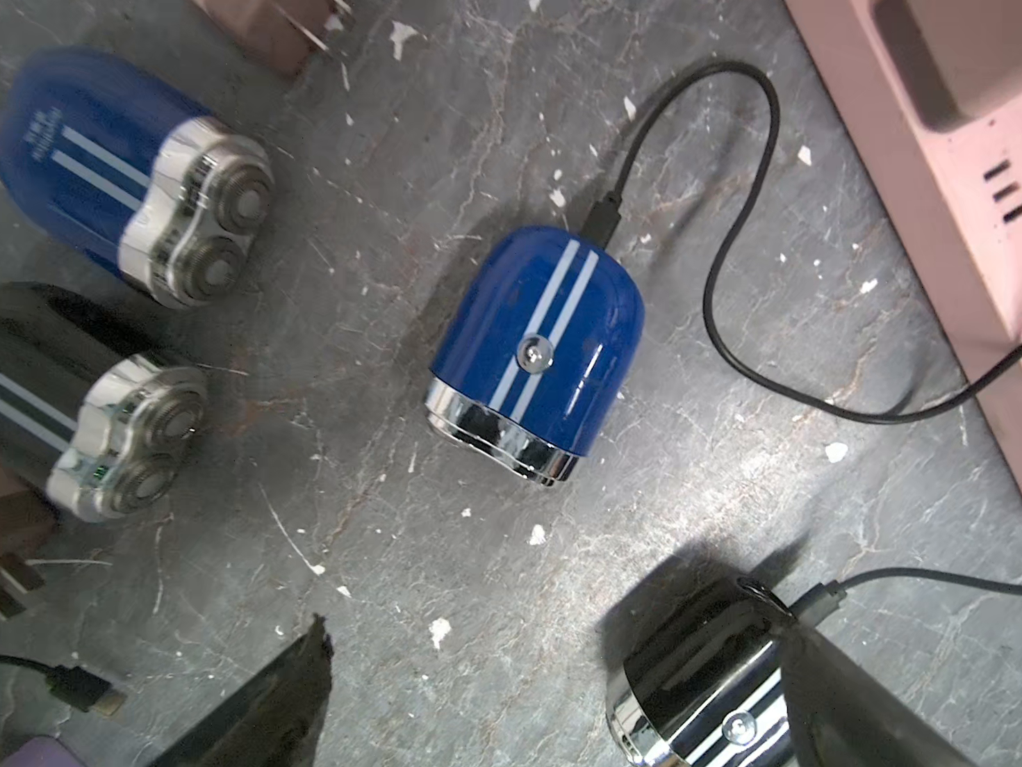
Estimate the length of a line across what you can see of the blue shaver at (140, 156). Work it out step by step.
Physical size ≈ 5.2 cm
Opposite edges: (82, 250), (180, 92)
Size in the image = √((180 - 82)² + (250 - 92)²) = 186 px
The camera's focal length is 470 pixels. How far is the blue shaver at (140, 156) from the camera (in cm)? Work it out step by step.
Depth = focal length · physical size / size in the image = 470 · 5.2 / 186 = 13.1 cm
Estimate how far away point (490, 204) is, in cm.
16.1
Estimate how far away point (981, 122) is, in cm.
13.0
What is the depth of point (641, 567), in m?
0.173
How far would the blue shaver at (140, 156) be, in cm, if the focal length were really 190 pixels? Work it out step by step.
Depth = focal length · physical size / size in the image = 190 · 5.2 / 186 = 5.3 cm
